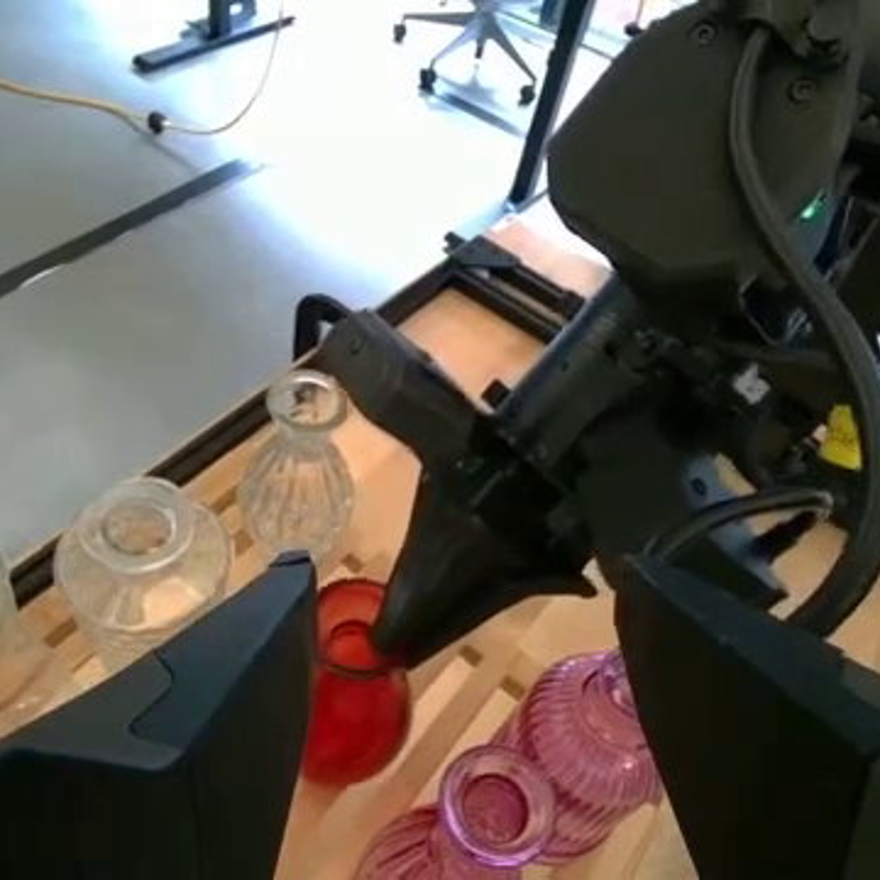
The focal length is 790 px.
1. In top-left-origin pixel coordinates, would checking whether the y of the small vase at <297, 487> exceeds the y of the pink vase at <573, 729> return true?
no
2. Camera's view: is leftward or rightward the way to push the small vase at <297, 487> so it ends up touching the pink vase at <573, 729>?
rightward
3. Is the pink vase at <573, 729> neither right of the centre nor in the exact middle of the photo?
no
